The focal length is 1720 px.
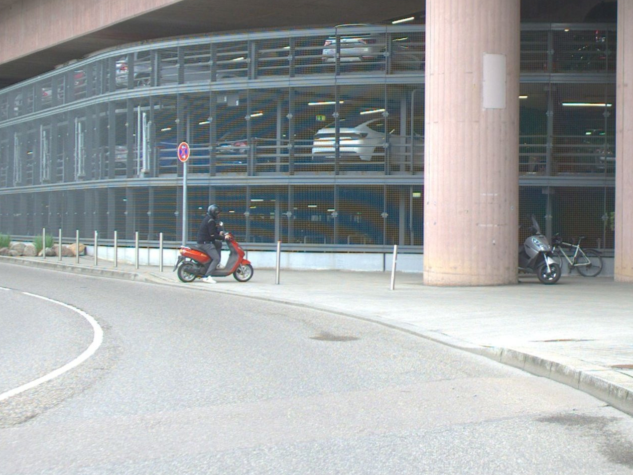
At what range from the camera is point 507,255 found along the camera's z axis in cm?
3543

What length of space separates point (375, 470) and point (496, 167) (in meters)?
25.7

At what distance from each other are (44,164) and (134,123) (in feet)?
40.4

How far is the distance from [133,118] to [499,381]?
37.0 m

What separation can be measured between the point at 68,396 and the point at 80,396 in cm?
15

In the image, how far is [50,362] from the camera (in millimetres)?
18119

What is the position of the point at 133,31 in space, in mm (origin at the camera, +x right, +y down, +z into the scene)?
(-6253, -6979, 58864)

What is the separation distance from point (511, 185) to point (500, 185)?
0.25 m

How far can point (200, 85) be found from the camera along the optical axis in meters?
48.8

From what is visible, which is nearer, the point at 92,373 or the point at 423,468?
the point at 423,468

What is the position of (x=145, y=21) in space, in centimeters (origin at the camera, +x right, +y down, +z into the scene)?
(-556, -695, 5595)

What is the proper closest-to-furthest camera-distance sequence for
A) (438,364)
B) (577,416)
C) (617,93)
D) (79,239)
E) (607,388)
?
(577,416) < (607,388) < (438,364) < (617,93) < (79,239)

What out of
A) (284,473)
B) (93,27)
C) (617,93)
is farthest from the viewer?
(93,27)

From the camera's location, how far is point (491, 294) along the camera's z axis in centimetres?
3190

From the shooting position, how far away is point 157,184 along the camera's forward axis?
50434 millimetres

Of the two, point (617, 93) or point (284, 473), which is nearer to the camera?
point (284, 473)

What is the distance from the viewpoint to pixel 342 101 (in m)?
51.7

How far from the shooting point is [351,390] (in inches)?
582

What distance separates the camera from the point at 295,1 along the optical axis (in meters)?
49.7

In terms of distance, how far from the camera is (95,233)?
156ft

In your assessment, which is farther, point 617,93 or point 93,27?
point 93,27

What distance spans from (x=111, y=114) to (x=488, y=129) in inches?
815

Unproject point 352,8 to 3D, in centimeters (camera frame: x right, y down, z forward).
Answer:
(108, -676, 5109)
